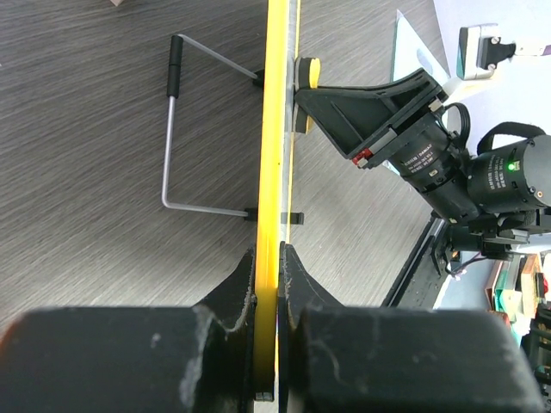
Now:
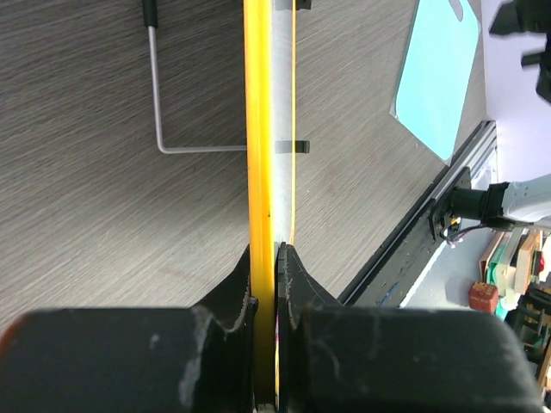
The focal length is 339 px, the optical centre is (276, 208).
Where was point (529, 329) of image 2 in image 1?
[545, 350]
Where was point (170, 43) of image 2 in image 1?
[193, 136]
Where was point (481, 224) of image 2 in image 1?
[481, 255]
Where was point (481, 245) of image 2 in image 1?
[484, 274]
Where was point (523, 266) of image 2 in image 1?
[528, 290]
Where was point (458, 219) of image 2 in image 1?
[458, 252]
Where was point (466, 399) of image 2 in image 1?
on the gripper
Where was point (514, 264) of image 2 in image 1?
[519, 289]
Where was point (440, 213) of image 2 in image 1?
[441, 249]
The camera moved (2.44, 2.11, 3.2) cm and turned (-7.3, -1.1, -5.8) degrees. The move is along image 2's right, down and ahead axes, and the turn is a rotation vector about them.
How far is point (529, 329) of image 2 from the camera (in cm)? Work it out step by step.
Same point in image 1: (545, 350)
Lens distortion: small
Without the rotation = (545, 350) rotated by (7.3, 1.1, 5.8) degrees = (529, 329)
Parallax in x = 529 − 529 = 0 px, too small to triangulate
Estimated depth ≈ 293.3 cm
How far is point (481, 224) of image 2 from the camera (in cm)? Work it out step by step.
Same point in image 1: (481, 255)
Lens distortion: small
Without the rotation = (481, 255) rotated by (7.3, 1.1, 5.8) degrees = (484, 233)
Parallax in y = 233 − 224 = 9 px, too small to triangulate
Estimated depth ≈ 68.5 cm
